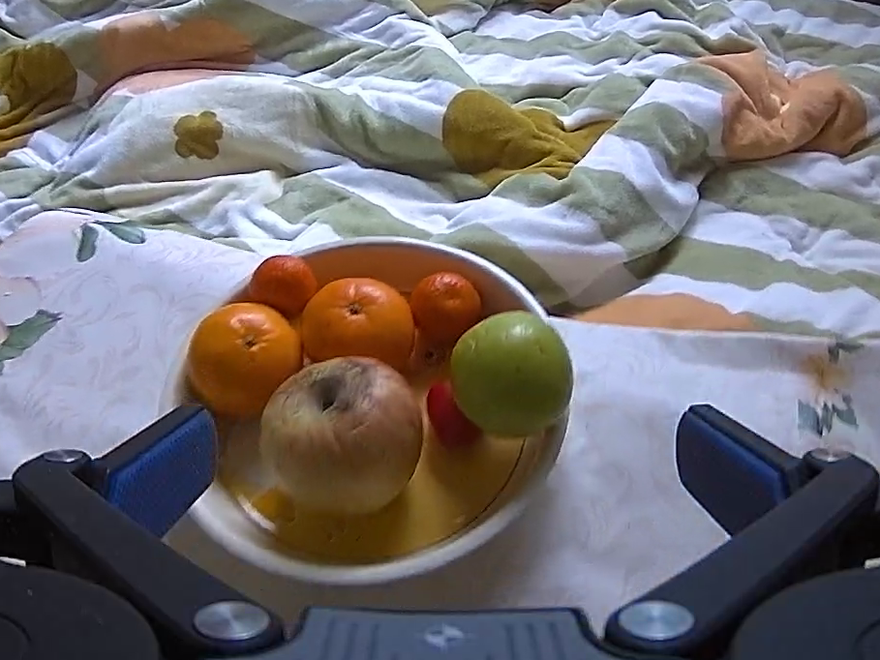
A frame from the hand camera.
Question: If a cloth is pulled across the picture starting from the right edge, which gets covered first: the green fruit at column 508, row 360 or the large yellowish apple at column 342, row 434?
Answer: The green fruit

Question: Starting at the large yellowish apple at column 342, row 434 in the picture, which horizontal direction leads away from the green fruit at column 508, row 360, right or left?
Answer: Left

